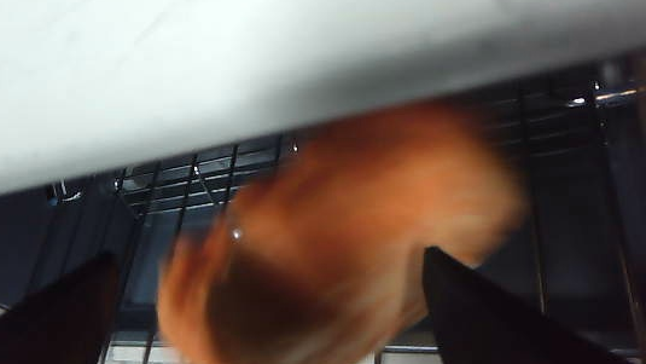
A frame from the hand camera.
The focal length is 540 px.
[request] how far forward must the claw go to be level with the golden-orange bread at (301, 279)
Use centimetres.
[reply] 0.6 centimetres
